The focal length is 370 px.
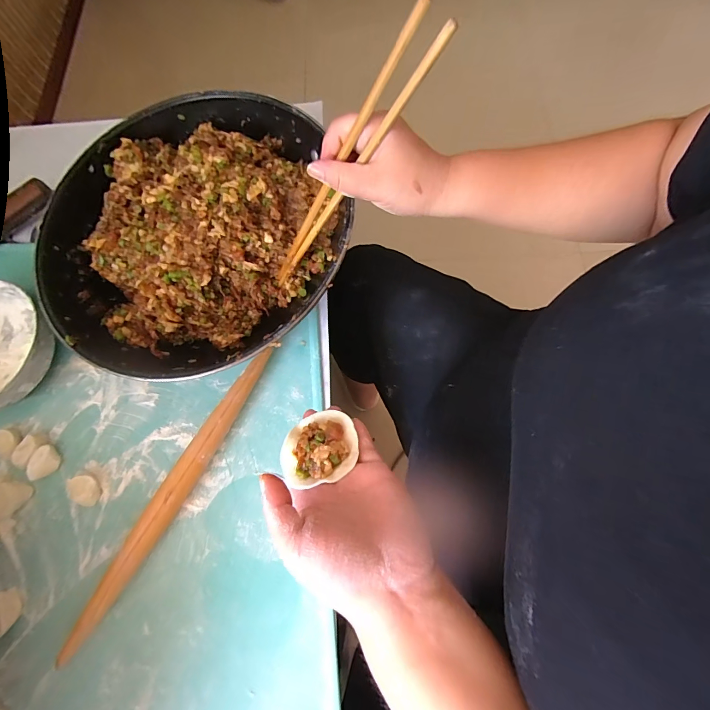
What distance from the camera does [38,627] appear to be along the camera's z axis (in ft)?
1.116

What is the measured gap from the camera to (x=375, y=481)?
251 millimetres

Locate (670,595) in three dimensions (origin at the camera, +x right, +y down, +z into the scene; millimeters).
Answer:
(110, 84, 130)

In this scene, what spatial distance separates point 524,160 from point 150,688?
0.543 metres

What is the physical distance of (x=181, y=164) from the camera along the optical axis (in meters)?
0.389

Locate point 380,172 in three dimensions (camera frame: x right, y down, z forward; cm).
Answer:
(2.0, -14.1, 28.8)

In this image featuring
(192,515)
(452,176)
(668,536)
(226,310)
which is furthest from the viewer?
(226,310)

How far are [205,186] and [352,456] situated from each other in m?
0.302

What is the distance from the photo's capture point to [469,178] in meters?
0.296

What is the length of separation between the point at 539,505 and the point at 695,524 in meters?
0.061

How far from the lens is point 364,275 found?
0.514 m

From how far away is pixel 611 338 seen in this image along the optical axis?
18.3 cm

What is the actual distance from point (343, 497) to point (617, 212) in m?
0.317

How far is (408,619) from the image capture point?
192 mm

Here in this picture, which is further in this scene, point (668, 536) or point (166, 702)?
point (166, 702)

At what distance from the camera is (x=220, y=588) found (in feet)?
1.115

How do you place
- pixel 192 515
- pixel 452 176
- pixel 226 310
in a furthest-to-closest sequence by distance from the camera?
pixel 226 310
pixel 192 515
pixel 452 176

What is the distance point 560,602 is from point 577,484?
50 millimetres

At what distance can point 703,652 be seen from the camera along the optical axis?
0.391ft

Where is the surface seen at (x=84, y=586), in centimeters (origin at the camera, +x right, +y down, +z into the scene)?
(-25.3, 21.7, 34.8)

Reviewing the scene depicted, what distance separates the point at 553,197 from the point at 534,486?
0.776ft

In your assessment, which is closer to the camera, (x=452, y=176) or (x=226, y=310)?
(x=452, y=176)

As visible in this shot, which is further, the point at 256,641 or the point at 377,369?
the point at 377,369
